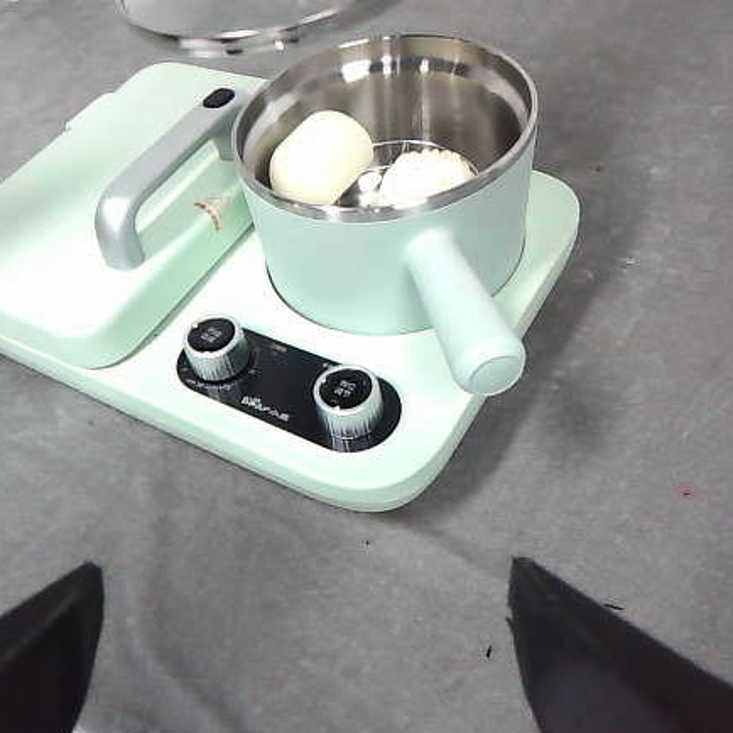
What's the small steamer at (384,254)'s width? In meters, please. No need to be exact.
I'd say 0.14 meters.

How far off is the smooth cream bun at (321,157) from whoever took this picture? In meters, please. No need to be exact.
Close to 0.42 meters.

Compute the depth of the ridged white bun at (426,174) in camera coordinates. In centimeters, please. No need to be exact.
40 centimeters from the camera.

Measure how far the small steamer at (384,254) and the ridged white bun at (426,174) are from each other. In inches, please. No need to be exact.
About 2 inches.

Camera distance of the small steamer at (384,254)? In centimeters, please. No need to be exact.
It's roughly 37 centimeters from the lens.

